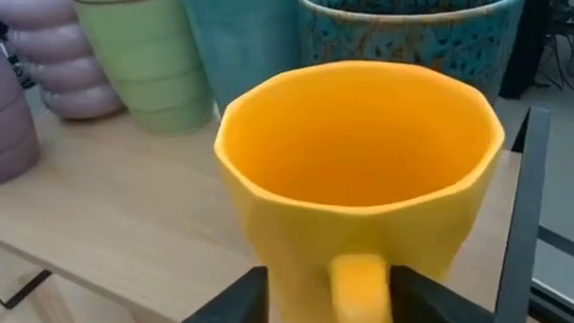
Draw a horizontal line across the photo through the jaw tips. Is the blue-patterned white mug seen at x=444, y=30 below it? no
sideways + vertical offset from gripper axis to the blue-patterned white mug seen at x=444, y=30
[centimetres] right 4.4 cm, up 6.7 cm
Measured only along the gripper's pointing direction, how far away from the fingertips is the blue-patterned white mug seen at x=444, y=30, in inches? 2.5 in
